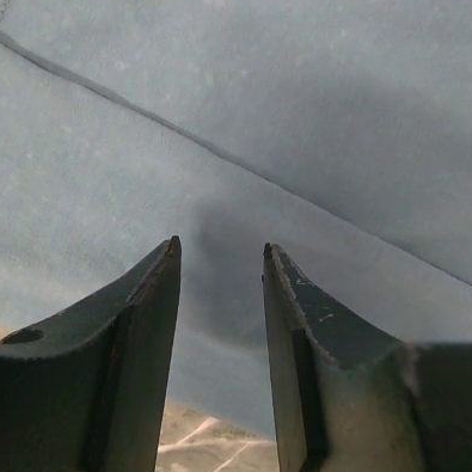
What is the remaining forward travel for the fingers to reach the cloth at (367, 92)? -> 5.0 cm
pointing line of jaws within 3 cm of the cloth at (367, 92)
Reply YES or NO. -> NO
